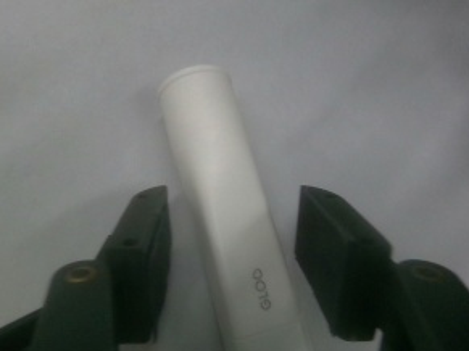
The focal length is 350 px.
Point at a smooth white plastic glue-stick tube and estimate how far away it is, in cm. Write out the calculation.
Pixel: (249, 277)
Opposite edges: (205, 231), (269, 214)
Size in pixels = √((269 − 205)² + (231 − 214)²) = 66 px
True size ≈ 1.8 cm
Depth = focal length × true size / size in pixels = 350 × 1.8 / 66 = 9.5 cm
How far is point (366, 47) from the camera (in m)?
0.15
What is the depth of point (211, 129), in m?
0.10
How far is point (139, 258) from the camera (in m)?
0.07
